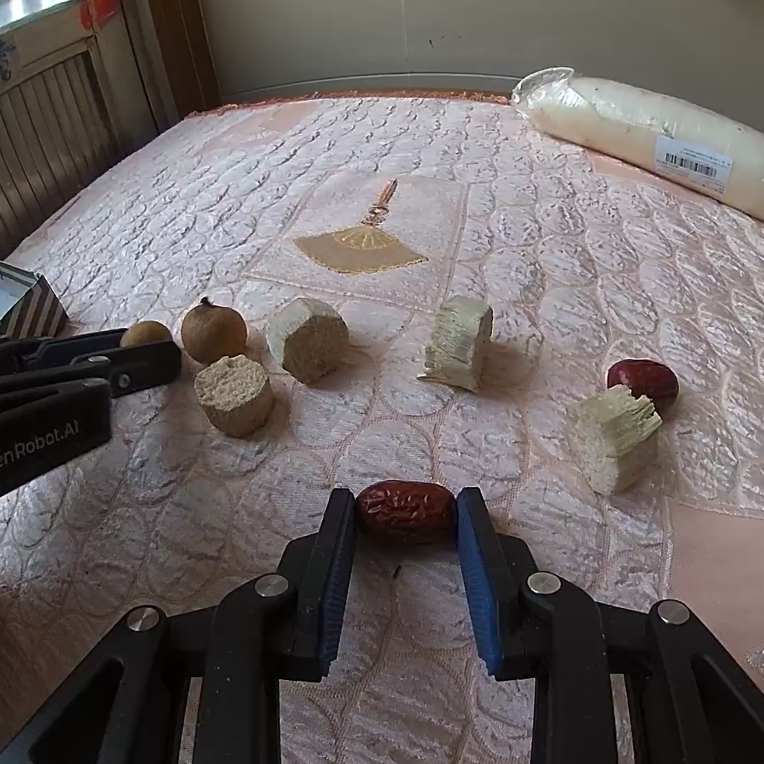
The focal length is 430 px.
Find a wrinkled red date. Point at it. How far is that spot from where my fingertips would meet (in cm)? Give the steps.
Where the fingertips would meet: pixel (400, 513), depth: about 12.9 cm
Wrinkled red date: pixel (406, 511), depth: about 11.6 cm
Ahead = object depth - fingertip depth = 11.6 - 12.9 = -1.3 cm
Right of the fingertips: about 0.2 cm
Down from the fingertips: about -0.4 cm
Total distance = sqrt(ahead^2 + right^2 + down^2) = sqrt((-1.3)^2 + 0.2^2 + (-0.4)^2) = 1.4 cm
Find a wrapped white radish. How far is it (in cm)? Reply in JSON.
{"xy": [674, 153], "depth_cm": 23.1}
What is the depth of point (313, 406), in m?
0.157
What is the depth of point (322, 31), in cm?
51.5
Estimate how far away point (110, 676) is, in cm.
5.1
